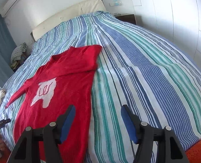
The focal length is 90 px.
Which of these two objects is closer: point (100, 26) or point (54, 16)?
point (100, 26)

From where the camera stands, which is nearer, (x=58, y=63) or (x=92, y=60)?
(x=92, y=60)

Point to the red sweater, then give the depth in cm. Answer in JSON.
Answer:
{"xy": [62, 93], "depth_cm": 22.6}

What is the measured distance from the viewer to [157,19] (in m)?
0.869

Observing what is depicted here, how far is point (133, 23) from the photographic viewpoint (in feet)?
4.293

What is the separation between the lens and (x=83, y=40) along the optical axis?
20.35 inches

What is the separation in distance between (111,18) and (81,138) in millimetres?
1347

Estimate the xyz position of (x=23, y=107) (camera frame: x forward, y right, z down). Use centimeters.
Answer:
(24.1, -30.5, 10.2)

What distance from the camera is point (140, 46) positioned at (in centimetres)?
28.9

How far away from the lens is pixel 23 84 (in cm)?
41.6

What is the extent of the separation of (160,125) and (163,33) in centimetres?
139.0

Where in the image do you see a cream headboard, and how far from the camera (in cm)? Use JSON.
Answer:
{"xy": [70, 13], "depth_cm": 120.0}

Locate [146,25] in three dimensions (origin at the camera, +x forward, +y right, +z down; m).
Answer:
(1.266, 0.874, -1.064)

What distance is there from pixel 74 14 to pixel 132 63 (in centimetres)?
162.1

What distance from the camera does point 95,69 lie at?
26.8 cm

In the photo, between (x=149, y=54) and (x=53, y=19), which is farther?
(x=53, y=19)

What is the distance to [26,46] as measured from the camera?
1.600 meters

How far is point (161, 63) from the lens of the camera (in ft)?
0.686

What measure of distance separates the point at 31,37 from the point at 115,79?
242.2cm
